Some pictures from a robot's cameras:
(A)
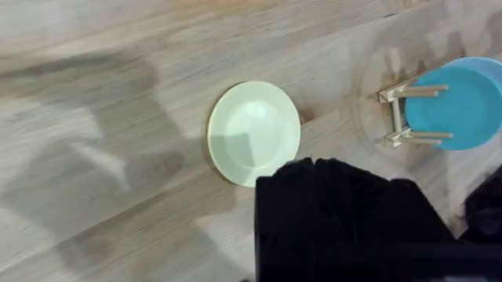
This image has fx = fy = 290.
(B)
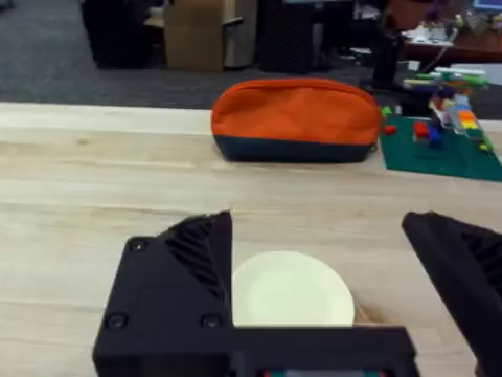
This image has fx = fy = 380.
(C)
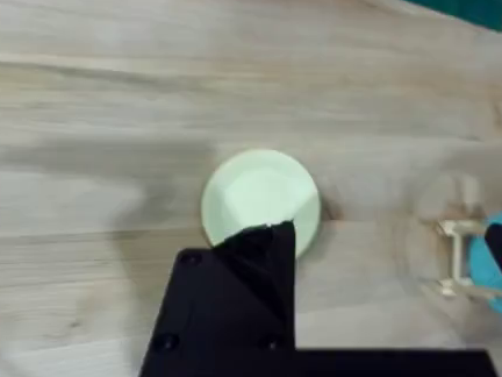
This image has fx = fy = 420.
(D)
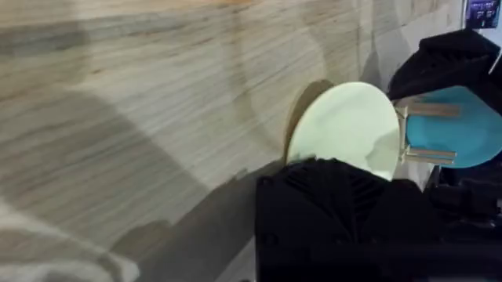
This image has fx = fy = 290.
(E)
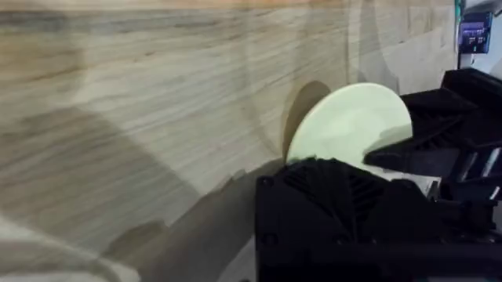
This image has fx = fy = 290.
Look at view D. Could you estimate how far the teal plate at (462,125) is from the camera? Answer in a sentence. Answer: The teal plate at (462,125) has a depth from the camera of 15 in.
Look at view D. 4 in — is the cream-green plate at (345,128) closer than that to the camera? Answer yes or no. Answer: No
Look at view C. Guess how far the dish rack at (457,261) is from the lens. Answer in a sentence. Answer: The distance from the camera to the dish rack at (457,261) is 18 in.
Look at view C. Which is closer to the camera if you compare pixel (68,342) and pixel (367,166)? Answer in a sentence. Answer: Of pixel (68,342) and pixel (367,166), the camera is closer to pixel (68,342).
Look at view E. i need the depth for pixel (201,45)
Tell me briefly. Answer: The photo places pixel (201,45) at a depth of 5 in.
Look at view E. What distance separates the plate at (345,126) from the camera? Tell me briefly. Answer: The plate at (345,126) is at a depth of 8 in.
